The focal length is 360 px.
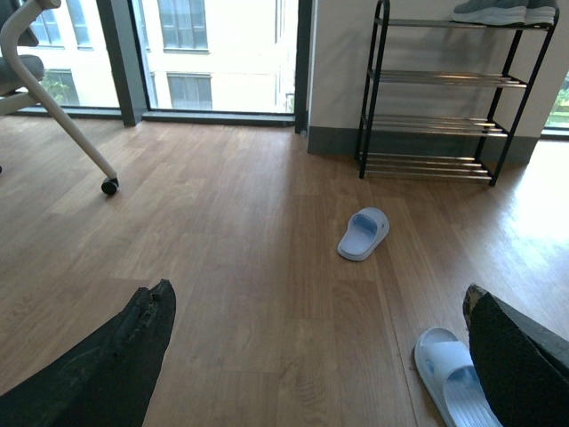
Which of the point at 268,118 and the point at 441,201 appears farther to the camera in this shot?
the point at 268,118

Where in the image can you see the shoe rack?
(444, 80)

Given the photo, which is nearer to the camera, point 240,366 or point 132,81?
point 240,366

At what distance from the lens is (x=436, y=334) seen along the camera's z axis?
0.673 meters

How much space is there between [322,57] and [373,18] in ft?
0.689

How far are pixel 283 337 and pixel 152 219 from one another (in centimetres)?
56.4

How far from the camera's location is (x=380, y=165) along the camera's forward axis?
4.501 feet

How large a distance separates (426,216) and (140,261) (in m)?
0.816

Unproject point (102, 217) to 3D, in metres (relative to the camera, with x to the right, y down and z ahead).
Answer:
(-0.534, -0.003, 1.040)

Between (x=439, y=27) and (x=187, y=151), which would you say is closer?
(x=439, y=27)

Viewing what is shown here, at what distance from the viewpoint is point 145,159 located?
1.393 metres

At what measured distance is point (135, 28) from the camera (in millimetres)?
1637

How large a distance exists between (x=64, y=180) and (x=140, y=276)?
2.115ft

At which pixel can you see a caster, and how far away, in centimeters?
[109,186], 114.5 centimeters

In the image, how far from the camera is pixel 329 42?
49.23 inches

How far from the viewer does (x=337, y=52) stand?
126.6cm

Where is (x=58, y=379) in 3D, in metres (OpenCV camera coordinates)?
(-0.040, 0.029, 0.063)

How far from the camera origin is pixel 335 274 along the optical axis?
85.2cm

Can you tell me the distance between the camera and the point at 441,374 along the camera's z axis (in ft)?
1.899
